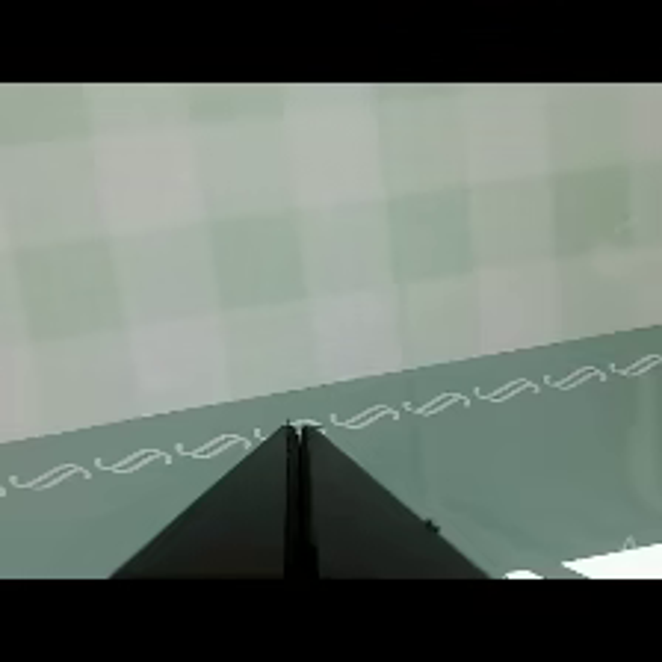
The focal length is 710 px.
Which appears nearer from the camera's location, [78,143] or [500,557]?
[78,143]

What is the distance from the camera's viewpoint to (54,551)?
0.31 m

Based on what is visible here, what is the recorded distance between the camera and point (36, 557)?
0.31 m

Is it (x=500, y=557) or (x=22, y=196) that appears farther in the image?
(x=500, y=557)

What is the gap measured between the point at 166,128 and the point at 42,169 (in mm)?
52

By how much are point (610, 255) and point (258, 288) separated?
166 millimetres

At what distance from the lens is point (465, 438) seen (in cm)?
33.4

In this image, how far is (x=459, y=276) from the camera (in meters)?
0.32

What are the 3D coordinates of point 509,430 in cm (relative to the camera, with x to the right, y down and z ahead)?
(9.6, 4.2, 33.7)

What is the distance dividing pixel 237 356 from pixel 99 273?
67mm

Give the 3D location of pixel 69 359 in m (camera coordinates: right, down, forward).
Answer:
(-0.100, 0.007, 0.296)

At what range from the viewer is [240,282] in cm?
30.4

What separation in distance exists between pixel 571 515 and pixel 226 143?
0.793 ft

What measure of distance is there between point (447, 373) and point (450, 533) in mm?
79

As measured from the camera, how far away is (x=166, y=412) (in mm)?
307

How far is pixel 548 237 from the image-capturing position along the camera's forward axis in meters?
0.33

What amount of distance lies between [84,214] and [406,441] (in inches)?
6.80

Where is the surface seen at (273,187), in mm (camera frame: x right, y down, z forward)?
(-15, -65, 299)

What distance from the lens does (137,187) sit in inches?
11.40

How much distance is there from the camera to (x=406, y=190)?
0.31 meters
